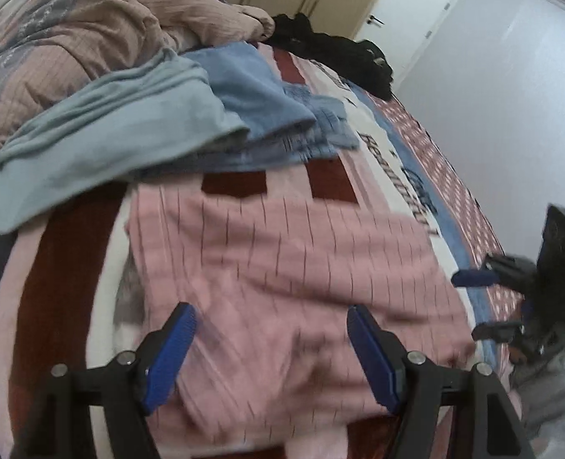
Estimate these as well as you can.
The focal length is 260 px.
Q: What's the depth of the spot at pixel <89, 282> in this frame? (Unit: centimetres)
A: around 14.7 cm
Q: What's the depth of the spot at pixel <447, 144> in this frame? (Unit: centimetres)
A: around 186.9 cm
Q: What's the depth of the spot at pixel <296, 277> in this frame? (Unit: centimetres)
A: around 14.6 cm
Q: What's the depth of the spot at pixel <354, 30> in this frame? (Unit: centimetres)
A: around 149.6 cm
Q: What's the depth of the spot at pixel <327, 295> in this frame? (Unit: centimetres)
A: around 14.8 cm
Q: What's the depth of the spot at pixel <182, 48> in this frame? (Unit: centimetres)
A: around 50.4 cm
